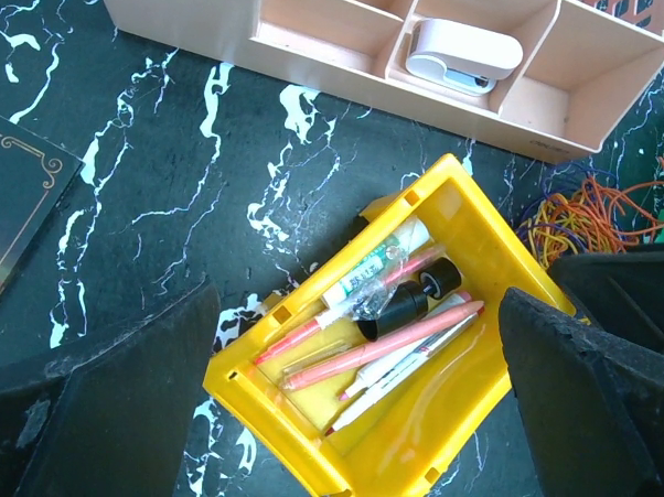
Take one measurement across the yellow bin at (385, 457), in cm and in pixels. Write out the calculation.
True size ≈ 18.0 cm
Edge pixels: (282, 461), (514, 234)
Size in pixels = √((514 - 282)² + (461 - 234)²) = 325 px
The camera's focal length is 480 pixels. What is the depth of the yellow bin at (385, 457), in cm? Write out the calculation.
Distance = focal length · true size / size in pixels = 480 · 18.0 / 325 = 26.6 cm
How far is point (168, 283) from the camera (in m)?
0.285
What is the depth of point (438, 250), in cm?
31.7
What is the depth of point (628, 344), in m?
0.095
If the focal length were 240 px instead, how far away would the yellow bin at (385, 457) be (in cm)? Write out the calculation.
Distance = focal length · true size / size in pixels = 240 · 18.0 / 325 = 13.3 cm
